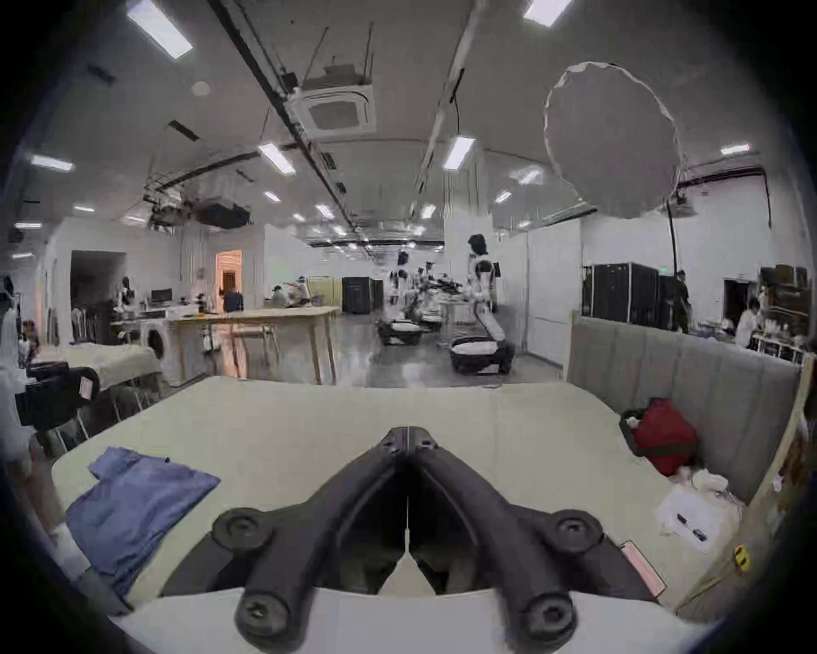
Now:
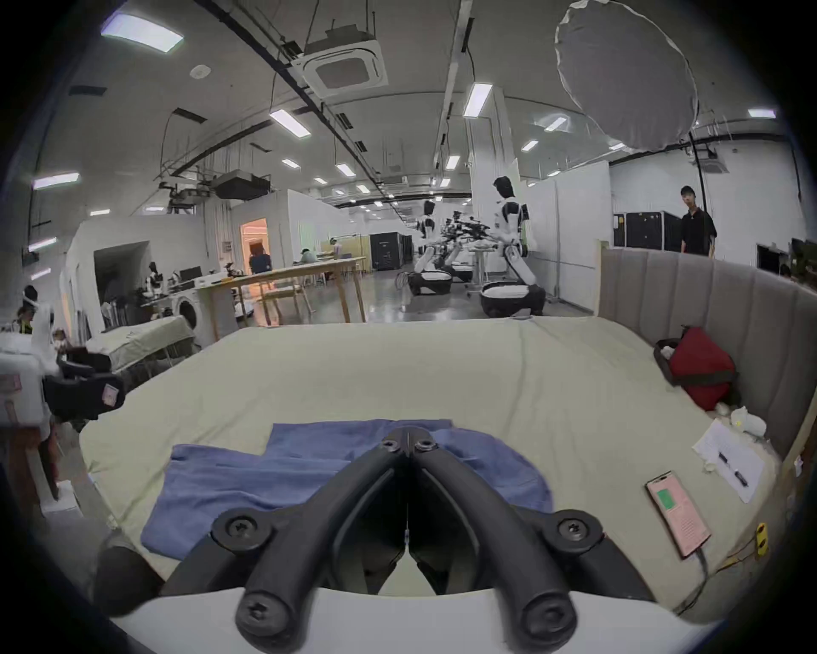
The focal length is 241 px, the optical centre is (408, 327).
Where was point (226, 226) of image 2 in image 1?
[202, 252]
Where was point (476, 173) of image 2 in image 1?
[451, 225]
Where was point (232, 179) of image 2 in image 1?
[214, 204]
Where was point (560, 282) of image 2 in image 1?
[527, 335]
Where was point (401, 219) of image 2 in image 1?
[374, 262]
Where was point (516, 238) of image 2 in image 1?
[487, 295]
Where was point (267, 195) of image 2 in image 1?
[245, 226]
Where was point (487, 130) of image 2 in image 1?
[464, 182]
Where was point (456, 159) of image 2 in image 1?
[432, 208]
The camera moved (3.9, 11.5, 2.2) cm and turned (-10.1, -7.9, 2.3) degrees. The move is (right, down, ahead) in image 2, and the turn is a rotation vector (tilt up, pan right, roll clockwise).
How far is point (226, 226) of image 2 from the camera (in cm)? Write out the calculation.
Same point in image 1: (202, 252)
Lens distortion: too large to triangulate
Depth by eye ≈ 583.4 cm
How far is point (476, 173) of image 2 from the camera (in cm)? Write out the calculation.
Same point in image 1: (451, 225)
Lens distortion: too large to triangulate
Depth by eye ≈ 490.2 cm
